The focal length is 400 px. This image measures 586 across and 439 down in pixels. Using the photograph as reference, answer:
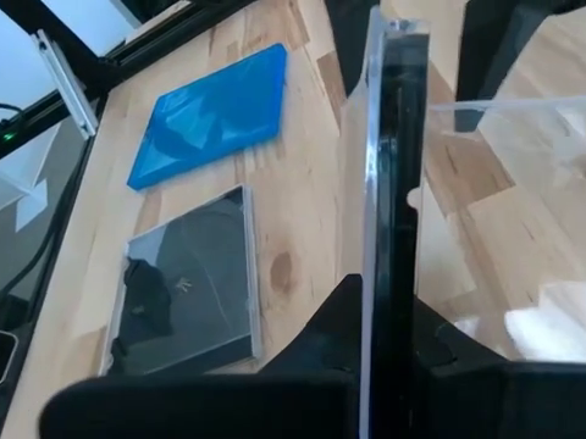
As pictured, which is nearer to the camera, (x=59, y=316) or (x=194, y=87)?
(x=59, y=316)

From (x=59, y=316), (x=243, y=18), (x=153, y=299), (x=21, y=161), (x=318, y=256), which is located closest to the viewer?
(x=318, y=256)

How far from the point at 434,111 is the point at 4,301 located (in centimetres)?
40.5

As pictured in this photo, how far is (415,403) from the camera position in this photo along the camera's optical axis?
0.204 feet

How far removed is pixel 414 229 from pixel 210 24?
59.7cm

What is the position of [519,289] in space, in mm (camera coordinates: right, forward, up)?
(111, 184, -35)

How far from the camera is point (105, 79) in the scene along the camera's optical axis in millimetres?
616

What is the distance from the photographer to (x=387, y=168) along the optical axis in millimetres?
64

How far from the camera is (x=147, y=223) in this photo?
1.238ft

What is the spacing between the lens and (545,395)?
0.106 feet

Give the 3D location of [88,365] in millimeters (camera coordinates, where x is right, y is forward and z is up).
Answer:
(-153, 311, -110)

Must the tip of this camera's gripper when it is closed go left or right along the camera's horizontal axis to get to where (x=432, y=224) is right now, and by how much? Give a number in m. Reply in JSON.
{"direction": "right", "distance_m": 0.062}

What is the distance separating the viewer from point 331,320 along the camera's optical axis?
0.074 meters

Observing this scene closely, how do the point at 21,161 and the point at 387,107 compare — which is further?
the point at 21,161

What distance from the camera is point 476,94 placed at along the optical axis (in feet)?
0.598

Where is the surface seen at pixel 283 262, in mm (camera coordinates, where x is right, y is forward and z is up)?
(-5, 269, -29)

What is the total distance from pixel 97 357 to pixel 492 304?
283 millimetres

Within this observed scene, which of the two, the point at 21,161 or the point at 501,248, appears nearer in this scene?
the point at 501,248

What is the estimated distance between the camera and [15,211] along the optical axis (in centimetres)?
293.3

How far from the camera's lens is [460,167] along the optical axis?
23.9 centimetres

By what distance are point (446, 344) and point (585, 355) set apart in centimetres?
14.2

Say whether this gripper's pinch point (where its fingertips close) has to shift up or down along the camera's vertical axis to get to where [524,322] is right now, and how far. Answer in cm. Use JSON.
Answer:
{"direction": "down", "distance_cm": 3.0}

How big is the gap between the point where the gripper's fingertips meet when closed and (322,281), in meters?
0.139

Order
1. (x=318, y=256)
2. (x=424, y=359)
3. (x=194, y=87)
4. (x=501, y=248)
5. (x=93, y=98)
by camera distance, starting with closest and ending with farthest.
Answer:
1. (x=424, y=359)
2. (x=501, y=248)
3. (x=318, y=256)
4. (x=194, y=87)
5. (x=93, y=98)

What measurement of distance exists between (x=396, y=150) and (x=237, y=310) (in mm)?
215

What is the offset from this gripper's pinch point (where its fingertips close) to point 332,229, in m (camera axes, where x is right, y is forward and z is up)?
(0.007, 0.155, 0.012)

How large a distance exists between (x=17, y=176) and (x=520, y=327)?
3.446 meters
